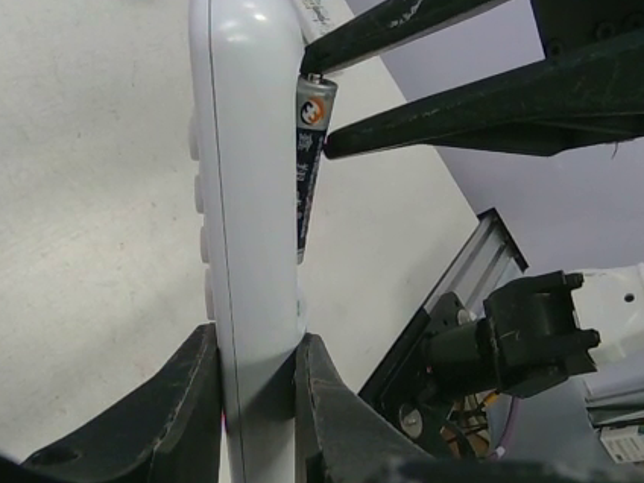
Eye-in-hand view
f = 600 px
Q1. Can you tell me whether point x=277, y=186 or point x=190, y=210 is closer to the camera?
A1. Point x=277, y=186.

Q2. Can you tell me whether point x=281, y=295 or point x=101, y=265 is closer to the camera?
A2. Point x=281, y=295.

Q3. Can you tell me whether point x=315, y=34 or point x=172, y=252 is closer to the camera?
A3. Point x=172, y=252.

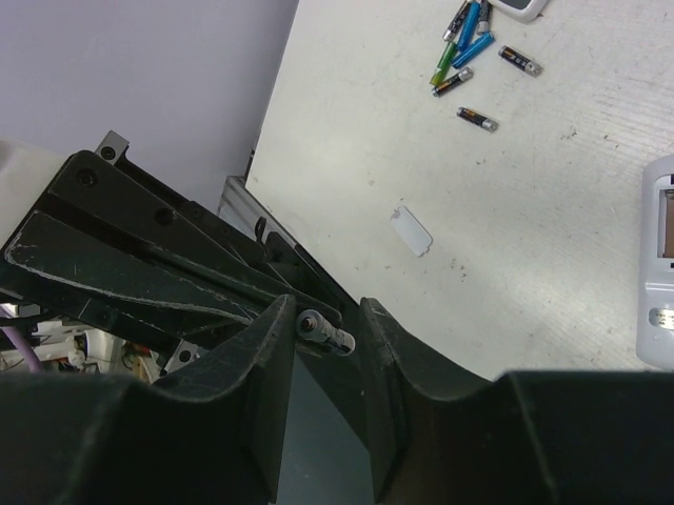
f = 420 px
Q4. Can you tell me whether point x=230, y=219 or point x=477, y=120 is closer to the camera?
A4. Point x=477, y=120.

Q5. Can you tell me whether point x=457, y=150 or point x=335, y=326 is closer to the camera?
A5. Point x=335, y=326.

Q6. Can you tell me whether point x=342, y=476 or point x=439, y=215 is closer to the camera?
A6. Point x=439, y=215.

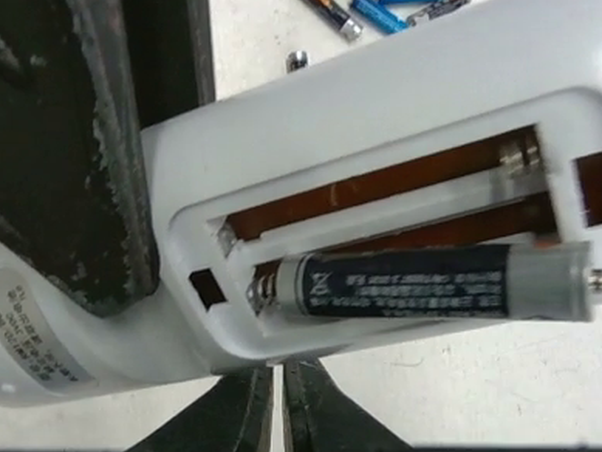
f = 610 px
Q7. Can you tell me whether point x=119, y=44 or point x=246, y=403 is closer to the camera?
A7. Point x=119, y=44.

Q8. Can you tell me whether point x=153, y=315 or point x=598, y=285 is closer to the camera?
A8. Point x=598, y=285.

